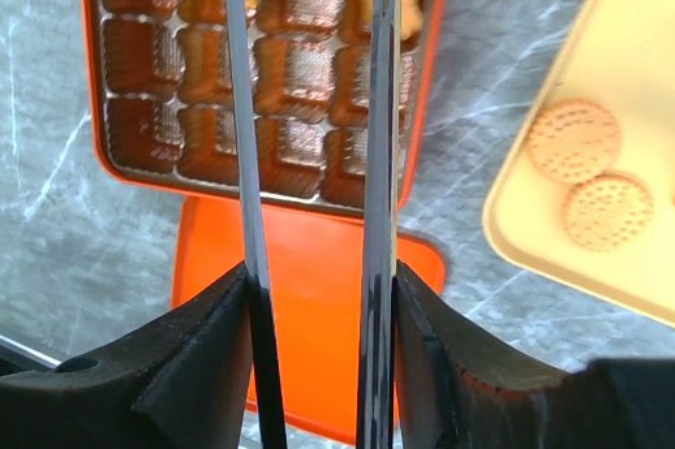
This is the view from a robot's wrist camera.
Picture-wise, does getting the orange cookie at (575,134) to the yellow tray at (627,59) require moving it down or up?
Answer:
up
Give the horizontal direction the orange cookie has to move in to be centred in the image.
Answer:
left
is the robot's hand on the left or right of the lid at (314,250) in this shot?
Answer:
right
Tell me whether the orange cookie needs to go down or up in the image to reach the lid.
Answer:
down
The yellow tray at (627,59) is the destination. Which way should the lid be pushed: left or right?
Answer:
right
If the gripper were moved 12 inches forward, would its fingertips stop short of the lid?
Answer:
no
